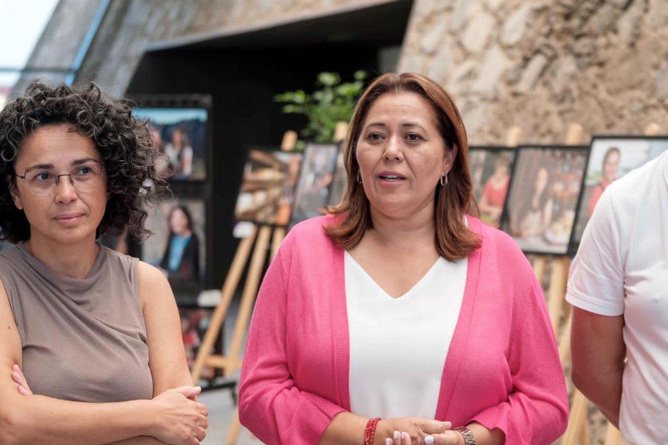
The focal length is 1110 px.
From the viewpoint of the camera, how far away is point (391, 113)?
2.17 metres

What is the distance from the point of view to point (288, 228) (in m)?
6.13

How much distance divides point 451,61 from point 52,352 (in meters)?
4.81

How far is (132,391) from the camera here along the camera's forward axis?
78.7 inches

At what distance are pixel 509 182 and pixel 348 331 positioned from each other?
2.44 m

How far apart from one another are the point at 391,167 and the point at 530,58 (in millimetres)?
3845

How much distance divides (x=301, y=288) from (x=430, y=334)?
0.87ft

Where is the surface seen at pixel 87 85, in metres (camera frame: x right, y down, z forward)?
(-0.47, -0.26, 2.14)

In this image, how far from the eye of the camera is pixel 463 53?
20.9 ft

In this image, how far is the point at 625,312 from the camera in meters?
2.19

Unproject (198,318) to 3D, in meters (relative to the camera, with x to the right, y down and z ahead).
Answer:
(-0.84, 0.59, 6.91)

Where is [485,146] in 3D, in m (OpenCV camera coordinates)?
(0.63, -0.32, 4.65)

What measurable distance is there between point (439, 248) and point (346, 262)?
0.61 feet

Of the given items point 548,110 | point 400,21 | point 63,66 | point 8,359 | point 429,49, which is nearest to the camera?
point 8,359

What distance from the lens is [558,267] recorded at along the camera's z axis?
409 cm

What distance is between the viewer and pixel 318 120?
27.6 feet

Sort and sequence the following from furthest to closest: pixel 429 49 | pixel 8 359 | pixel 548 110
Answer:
pixel 429 49, pixel 548 110, pixel 8 359

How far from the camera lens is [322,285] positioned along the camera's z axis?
7.00ft

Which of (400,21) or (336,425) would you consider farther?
(400,21)

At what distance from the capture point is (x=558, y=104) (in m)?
5.51

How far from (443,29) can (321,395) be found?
486 centimetres

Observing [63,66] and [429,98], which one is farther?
[63,66]

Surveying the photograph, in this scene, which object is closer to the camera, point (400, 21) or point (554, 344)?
point (554, 344)
